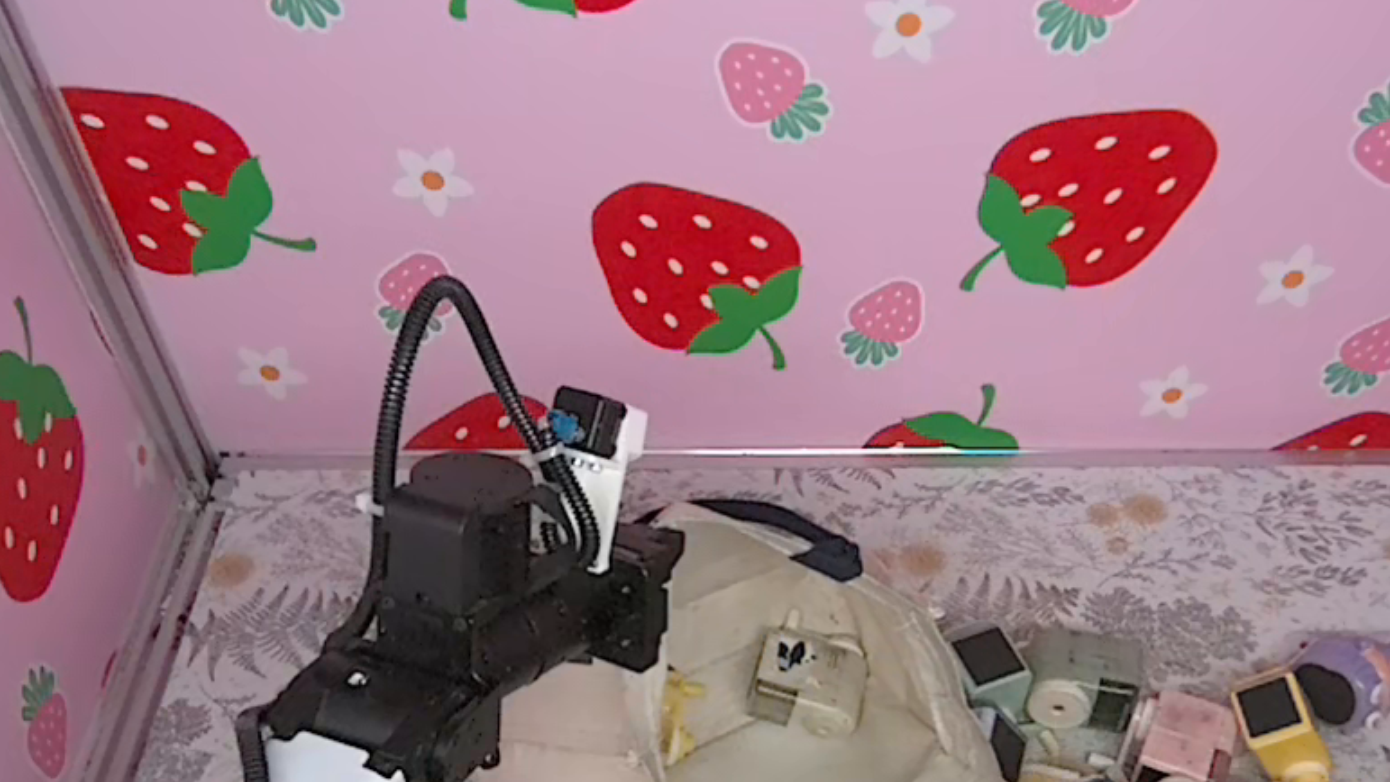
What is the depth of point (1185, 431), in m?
1.261
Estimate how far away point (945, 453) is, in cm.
127.4
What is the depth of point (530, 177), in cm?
106.0
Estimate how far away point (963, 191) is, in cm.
106.2
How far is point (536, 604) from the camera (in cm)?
66.7
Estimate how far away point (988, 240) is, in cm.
109.8
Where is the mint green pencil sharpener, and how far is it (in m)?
(994, 669), 0.995 m
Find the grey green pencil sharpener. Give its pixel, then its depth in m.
(1086, 689), 1.006 m
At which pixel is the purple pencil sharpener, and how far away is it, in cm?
(1351, 678), 100.0 cm
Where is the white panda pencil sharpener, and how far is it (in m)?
(804, 680), 1.013 m
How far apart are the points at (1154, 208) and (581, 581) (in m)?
0.645
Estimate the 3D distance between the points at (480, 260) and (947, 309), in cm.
40.4
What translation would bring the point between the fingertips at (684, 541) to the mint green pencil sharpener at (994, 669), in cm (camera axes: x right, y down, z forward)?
22.4, 9.0, 20.1
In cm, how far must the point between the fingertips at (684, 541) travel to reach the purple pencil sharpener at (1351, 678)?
54.6
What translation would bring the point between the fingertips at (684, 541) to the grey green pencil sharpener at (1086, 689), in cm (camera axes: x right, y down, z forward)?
29.6, 10.6, 21.2
